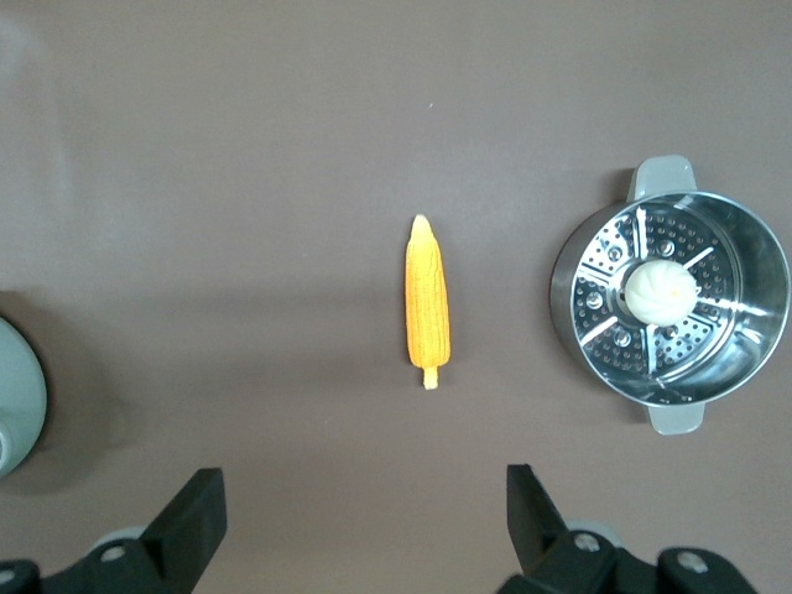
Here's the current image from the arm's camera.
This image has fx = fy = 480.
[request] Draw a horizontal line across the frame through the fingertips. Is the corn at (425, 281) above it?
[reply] Yes
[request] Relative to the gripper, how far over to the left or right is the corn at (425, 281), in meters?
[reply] Right 0.044 meters
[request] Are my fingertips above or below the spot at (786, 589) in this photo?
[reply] Above
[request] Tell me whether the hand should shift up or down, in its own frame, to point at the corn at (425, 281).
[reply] Up
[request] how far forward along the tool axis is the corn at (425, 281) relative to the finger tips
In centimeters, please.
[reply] 38.7 centimeters
